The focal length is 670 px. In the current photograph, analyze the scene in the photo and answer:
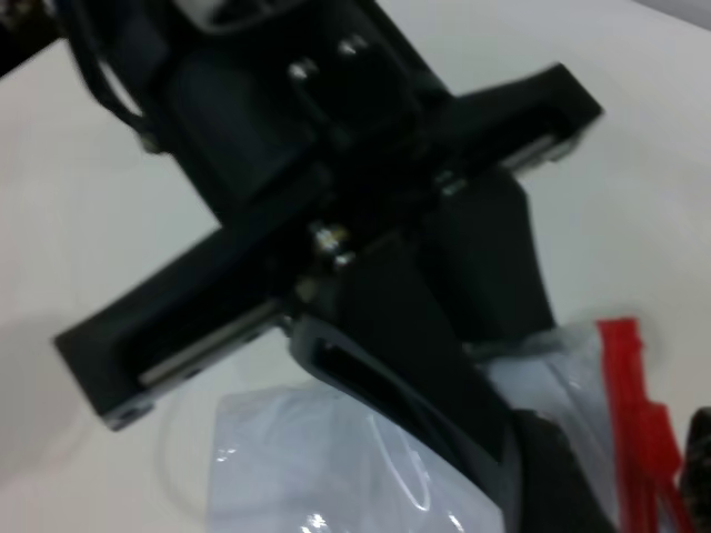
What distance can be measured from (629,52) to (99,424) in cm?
34.6

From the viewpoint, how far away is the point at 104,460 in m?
0.337

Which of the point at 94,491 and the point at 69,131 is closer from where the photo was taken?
the point at 94,491

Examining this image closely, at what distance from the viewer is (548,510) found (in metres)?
0.091

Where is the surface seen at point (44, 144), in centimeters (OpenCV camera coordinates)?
(-23.4, -9.8, 52.4)

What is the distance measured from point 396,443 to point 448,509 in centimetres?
3.5

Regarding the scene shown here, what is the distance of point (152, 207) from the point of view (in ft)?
1.430

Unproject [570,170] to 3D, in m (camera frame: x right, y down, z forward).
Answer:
(0.110, -0.051, 0.339)

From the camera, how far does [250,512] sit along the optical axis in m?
0.292

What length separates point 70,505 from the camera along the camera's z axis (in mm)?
329

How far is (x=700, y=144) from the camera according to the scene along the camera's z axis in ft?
1.053

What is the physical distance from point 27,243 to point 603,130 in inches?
14.54

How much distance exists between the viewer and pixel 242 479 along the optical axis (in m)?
0.302

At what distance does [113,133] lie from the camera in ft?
1.636

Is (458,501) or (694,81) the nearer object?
(458,501)

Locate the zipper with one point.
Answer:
[627, 378]

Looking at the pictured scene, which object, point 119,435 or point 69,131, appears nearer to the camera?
point 119,435

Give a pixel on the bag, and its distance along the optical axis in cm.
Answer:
(333, 466), 29.2 cm

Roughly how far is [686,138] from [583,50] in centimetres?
9.0
